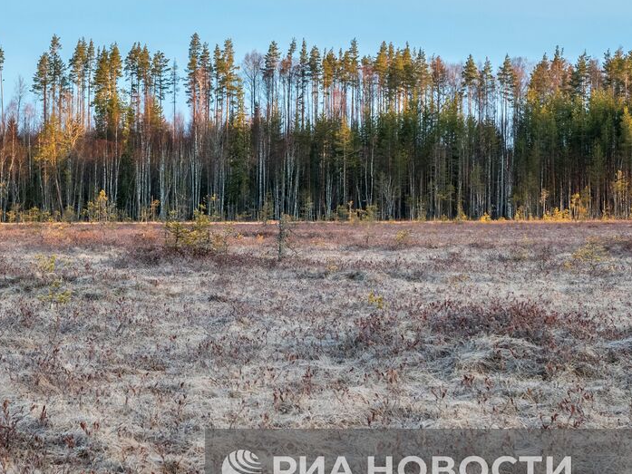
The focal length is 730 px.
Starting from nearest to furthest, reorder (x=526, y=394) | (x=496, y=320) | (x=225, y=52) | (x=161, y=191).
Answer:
(x=526, y=394) → (x=496, y=320) → (x=161, y=191) → (x=225, y=52)

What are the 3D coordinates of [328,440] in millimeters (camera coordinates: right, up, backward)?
(91, -1778, -6504)

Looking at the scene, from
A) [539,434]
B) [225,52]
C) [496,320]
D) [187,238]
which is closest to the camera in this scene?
[539,434]

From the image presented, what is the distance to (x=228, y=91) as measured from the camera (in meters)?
75.1

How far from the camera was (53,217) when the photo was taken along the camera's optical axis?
4369 centimetres

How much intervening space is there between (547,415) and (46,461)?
15.6 ft

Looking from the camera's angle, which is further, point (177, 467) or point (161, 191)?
point (161, 191)

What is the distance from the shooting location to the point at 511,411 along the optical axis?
7621 mm

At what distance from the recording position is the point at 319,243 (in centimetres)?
3286

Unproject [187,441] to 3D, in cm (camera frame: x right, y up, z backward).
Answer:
(-113, -179, -629)

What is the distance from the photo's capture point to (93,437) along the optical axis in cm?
607

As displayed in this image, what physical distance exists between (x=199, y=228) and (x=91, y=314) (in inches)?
432

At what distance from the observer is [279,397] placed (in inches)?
306

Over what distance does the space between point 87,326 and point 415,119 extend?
211ft

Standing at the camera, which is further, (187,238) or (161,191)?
(161,191)

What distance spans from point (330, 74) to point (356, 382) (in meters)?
74.1

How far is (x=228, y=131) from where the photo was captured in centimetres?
7114

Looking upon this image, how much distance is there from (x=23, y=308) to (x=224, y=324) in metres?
3.80

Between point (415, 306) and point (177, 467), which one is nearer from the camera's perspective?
point (177, 467)

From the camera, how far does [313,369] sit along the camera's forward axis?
9.14 metres

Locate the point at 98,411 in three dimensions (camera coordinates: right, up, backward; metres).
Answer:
(-2.16, -1.73, -7.01)

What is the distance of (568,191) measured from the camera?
2867 inches

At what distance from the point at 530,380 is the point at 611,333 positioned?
8.88 ft
